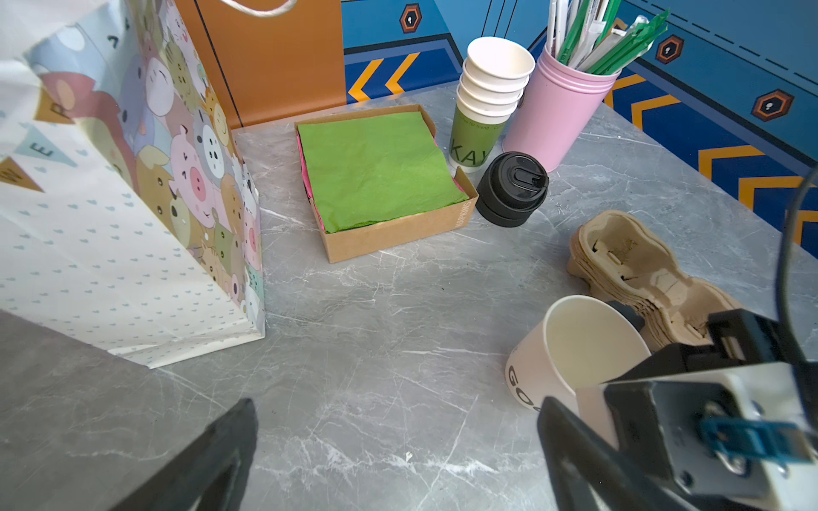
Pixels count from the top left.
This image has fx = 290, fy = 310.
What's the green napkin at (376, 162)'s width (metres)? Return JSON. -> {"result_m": 0.19}
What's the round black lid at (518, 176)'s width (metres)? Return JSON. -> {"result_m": 0.08}
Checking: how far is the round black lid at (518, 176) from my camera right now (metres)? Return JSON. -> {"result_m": 0.40}
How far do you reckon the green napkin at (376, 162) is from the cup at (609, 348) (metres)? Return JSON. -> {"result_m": 0.33}
